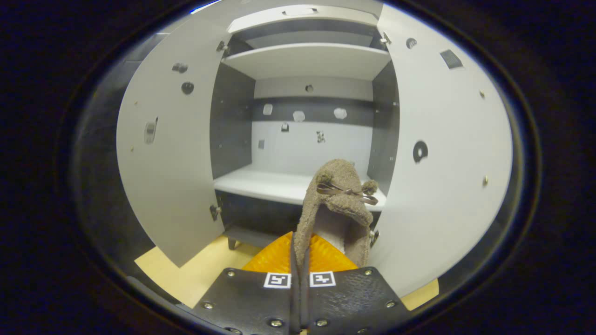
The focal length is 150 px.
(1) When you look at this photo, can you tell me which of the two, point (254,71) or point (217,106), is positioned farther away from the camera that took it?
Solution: point (254,71)
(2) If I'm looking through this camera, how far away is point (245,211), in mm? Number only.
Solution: 529
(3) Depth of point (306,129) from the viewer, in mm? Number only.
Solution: 552
